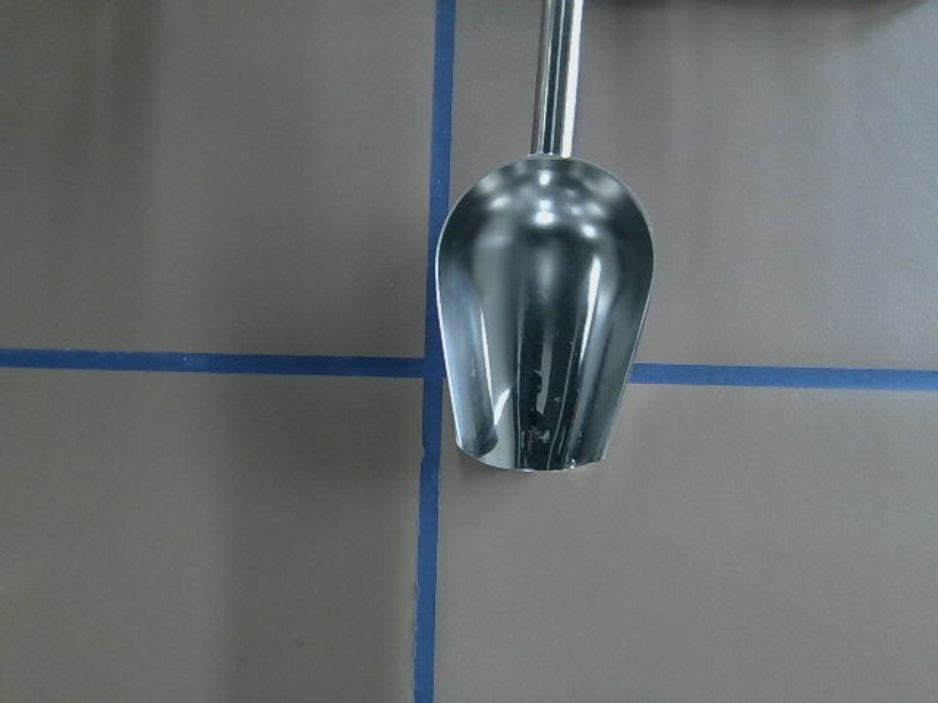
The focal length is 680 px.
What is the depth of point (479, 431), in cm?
32.1
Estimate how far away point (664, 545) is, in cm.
33.5
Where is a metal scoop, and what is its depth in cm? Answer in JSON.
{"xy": [544, 315], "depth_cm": 31.1}
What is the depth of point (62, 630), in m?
0.343
